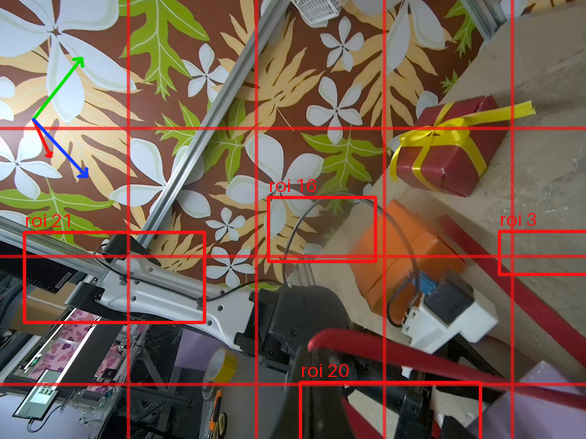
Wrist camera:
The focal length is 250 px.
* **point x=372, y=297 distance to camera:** 36.3 cm
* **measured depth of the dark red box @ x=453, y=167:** 36.3 cm
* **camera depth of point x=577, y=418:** 15.8 cm
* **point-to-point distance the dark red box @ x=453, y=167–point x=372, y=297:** 22.4 cm
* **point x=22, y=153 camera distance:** 55.7 cm
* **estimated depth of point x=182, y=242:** 69.6 cm
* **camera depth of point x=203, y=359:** 88.9 cm
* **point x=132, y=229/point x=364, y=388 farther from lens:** point x=132, y=229
